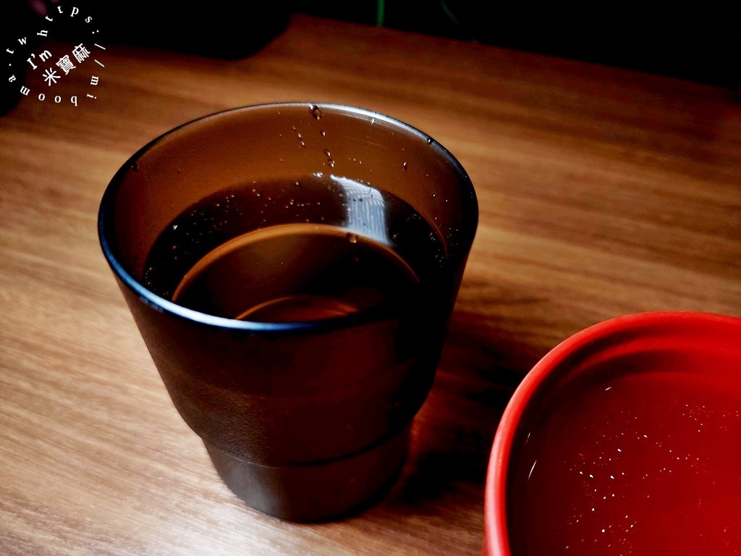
The glass cup rim seen at (249, 324) lies at roughly 19.7 cm from the camera.
At its longest, the glass cup rim seen at (249, 324) measures roughly 8.0 cm.
